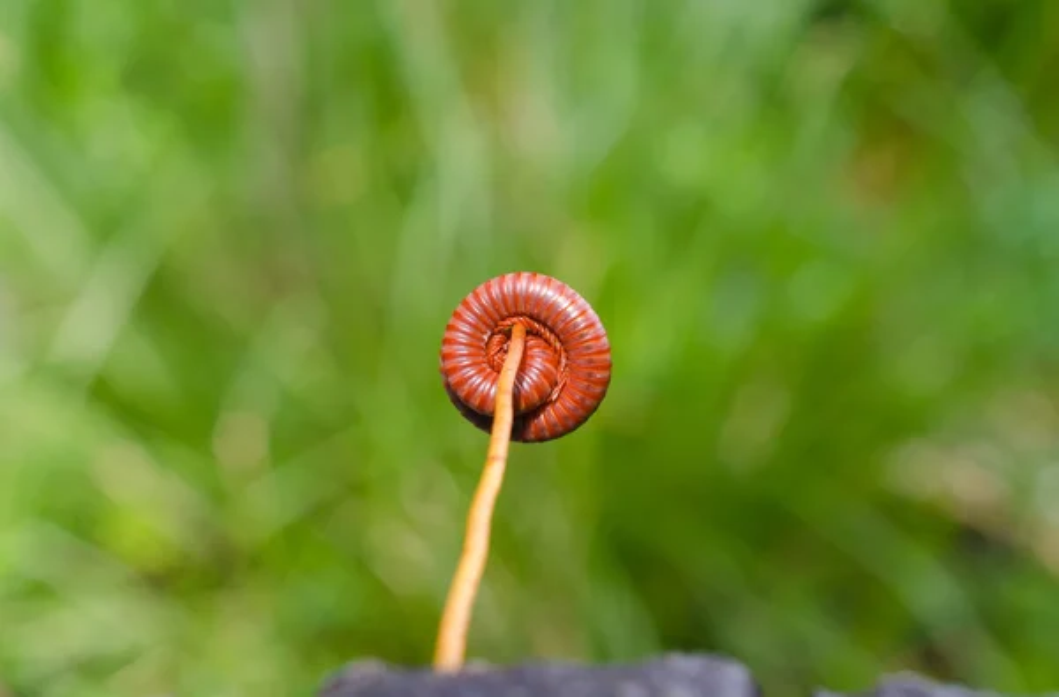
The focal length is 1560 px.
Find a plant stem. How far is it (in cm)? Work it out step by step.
Position in the image: (480, 523)
Opposite edges: (445, 671), (519, 325)
Span in pixels = √((519 − 445)² + (671 − 325)²) = 354 px
Real span ≈ 3.5 cm
Distance from the camera = focal length × real span / span in pixels = 1560 × 3.5 / 354 = 15.4 cm
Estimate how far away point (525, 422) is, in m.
0.179
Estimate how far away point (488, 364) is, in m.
0.178
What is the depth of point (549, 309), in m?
0.178
